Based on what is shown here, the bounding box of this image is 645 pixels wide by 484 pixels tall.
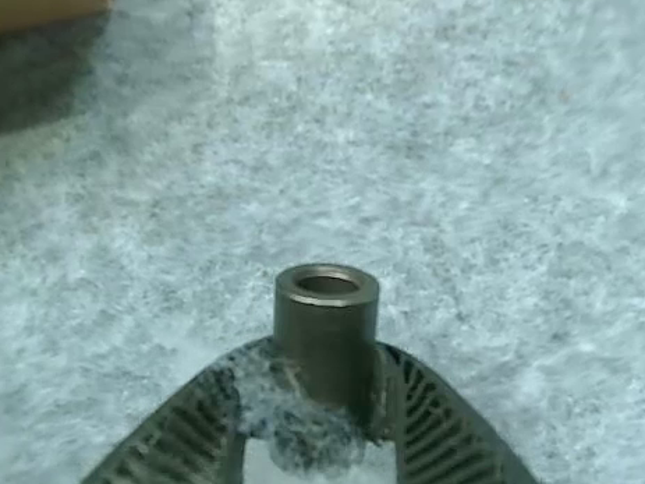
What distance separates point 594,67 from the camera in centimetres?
13.6

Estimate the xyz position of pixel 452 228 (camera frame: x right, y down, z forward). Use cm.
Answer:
(3.0, -0.3, 14.2)

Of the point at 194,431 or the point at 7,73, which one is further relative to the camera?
the point at 7,73

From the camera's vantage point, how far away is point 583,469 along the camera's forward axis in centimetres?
14.3

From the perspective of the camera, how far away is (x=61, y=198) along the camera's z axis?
152 mm

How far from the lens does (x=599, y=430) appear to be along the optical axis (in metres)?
0.14

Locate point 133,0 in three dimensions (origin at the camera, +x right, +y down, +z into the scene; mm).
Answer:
(-43, -55, 146)

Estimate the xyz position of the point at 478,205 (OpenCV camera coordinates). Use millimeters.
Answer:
(35, -8, 141)

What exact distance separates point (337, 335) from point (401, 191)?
5.0 centimetres

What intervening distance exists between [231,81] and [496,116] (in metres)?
0.06

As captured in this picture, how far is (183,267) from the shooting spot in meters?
0.15

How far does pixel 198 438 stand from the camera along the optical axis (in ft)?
0.32

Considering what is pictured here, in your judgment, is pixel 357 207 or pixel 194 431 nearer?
pixel 194 431

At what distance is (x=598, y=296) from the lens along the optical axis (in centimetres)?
13.9

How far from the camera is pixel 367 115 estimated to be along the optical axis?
142 mm

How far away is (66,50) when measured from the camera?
14.9 centimetres

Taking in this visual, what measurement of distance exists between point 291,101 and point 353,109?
1.4 centimetres

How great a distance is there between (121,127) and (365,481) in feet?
0.33

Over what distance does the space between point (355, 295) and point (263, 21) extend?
0.07 meters

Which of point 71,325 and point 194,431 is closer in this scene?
point 194,431

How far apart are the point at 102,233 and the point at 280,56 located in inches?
2.31
